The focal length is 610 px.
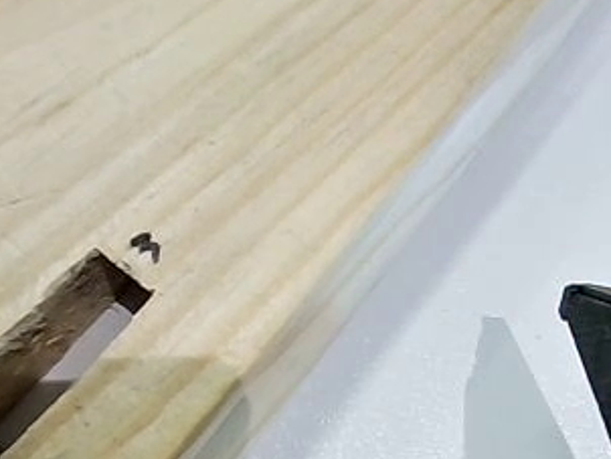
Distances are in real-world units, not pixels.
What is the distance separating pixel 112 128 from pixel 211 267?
39mm

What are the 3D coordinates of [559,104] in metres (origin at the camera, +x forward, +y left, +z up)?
(0.169, -0.065, 0.032)

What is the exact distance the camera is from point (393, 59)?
13.4 cm

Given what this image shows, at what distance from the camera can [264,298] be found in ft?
0.335

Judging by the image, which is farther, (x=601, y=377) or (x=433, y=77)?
(x=433, y=77)

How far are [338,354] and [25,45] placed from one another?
0.319ft

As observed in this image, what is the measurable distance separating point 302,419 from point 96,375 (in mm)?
45

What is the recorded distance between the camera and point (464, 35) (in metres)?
0.139

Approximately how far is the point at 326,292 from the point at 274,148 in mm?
30

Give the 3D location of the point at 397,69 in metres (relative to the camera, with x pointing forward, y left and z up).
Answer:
(0.133, -0.019, 0.033)

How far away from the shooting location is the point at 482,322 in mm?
134

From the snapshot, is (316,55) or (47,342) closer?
(47,342)

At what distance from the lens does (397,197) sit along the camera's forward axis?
0.392 feet

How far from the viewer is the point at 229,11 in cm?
14.2

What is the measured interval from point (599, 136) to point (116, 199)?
0.394 ft

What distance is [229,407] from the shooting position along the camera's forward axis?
0.309 feet

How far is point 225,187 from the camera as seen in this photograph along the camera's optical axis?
115 mm

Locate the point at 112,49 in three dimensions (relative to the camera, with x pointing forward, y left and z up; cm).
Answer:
(13.5, 4.3, 4.0)

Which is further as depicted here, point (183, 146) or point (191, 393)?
point (183, 146)

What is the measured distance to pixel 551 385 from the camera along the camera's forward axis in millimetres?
127
